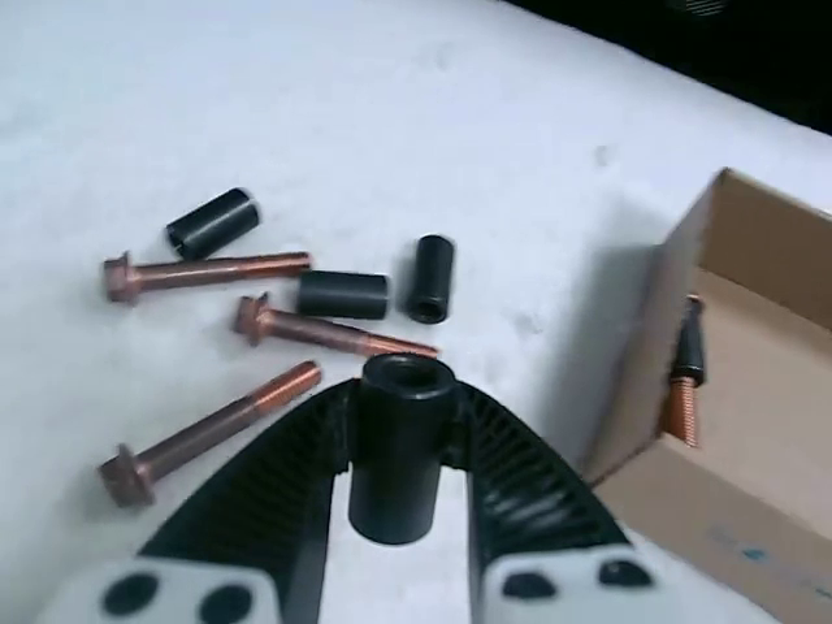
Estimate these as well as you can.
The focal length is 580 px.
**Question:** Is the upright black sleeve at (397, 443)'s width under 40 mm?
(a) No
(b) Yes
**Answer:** (b)

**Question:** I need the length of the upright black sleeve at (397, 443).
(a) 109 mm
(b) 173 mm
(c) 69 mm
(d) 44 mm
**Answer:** (d)

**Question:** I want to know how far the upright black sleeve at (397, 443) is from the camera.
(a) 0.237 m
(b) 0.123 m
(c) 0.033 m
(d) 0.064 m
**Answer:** (b)

